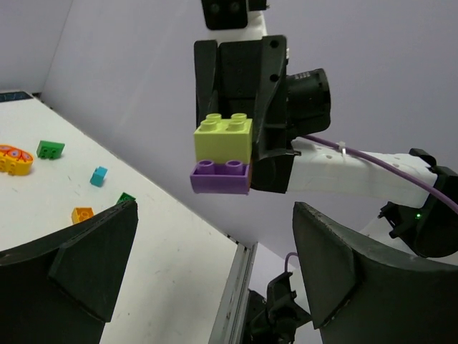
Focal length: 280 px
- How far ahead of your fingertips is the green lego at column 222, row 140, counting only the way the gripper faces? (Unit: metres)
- Estimated 0.035 metres.
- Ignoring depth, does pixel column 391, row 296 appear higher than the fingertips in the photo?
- No.
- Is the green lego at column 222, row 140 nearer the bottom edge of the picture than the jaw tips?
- No.
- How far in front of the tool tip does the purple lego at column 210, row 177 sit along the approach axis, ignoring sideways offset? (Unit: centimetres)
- Around 1.5 centimetres forward.
